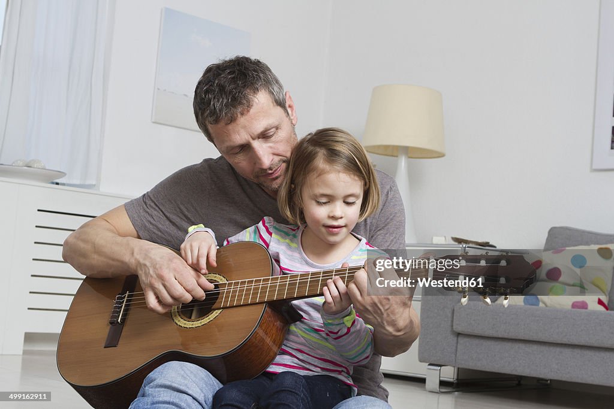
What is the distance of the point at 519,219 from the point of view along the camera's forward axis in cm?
369

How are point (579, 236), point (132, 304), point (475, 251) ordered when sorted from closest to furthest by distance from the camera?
point (475, 251) → point (132, 304) → point (579, 236)

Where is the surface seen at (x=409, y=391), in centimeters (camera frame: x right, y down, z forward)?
(44, 80, 295)

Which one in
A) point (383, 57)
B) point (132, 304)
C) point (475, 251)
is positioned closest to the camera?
point (475, 251)

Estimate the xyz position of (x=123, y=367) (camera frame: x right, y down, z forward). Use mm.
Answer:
(-351, 312, 1318)

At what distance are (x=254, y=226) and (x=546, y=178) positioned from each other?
255cm

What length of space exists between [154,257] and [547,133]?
110 inches

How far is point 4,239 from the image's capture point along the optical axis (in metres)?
3.22

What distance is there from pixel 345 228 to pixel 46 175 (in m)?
2.48

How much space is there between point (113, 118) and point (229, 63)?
2.44 m

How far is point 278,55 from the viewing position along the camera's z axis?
180 inches

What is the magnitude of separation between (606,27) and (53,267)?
119 inches

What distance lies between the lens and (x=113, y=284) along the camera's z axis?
60.5 inches

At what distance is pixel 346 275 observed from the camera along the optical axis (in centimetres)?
117

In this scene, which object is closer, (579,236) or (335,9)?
(579,236)

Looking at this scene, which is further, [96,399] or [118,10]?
[118,10]

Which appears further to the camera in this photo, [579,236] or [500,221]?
[500,221]

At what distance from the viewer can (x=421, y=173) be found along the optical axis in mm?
4121

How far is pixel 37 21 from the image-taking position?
11.8 ft

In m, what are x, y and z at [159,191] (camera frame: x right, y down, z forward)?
(-0.35, -0.03, 1.66)

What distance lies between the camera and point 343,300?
115cm

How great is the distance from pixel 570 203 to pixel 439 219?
76 centimetres

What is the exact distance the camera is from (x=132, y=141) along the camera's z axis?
12.8 feet
